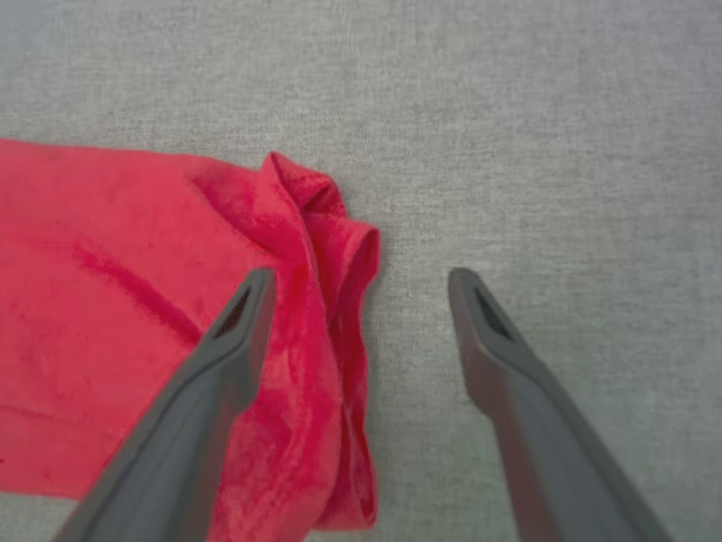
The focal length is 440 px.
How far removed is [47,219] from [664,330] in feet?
0.731

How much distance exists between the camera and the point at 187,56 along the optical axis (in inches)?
7.11

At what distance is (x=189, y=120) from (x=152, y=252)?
0.055 metres

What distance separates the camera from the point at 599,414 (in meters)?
0.131

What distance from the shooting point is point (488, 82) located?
0.154 meters

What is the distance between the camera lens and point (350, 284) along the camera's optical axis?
0.482 feet

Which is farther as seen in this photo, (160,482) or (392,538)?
(392,538)

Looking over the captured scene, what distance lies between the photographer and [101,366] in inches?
6.29

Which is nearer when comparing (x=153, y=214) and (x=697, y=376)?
(x=697, y=376)

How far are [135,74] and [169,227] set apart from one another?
0.255 feet

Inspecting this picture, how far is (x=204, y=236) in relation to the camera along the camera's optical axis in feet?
0.505

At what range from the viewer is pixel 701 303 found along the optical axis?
130mm

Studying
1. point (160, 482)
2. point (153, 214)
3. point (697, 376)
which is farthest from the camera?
point (153, 214)

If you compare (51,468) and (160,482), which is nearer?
(160,482)

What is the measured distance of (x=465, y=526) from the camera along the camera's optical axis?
0.134 m

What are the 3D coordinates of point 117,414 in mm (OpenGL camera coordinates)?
(-87, -51, -157)

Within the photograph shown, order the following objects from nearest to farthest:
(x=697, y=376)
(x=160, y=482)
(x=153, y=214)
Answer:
(x=160, y=482)
(x=697, y=376)
(x=153, y=214)

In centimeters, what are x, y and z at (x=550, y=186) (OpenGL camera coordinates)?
(6.2, 2.8, -14.3)

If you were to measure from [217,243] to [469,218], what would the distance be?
8.7 centimetres

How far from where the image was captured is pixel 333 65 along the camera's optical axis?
16.6 cm

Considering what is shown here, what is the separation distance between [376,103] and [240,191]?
59 mm

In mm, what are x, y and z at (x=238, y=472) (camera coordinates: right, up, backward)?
(-40, -65, -143)

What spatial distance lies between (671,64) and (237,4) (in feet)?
0.558
